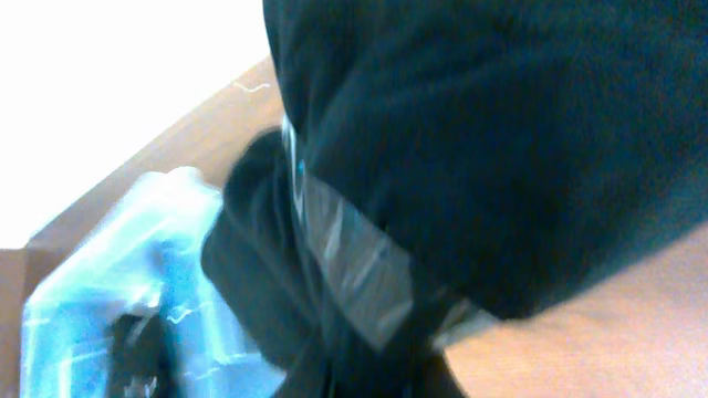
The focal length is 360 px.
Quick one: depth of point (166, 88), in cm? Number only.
57.5
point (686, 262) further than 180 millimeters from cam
yes
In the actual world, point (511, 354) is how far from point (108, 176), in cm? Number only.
80.5
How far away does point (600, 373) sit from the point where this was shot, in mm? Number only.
247
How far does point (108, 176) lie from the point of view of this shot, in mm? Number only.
747
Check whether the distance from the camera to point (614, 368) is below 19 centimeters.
no
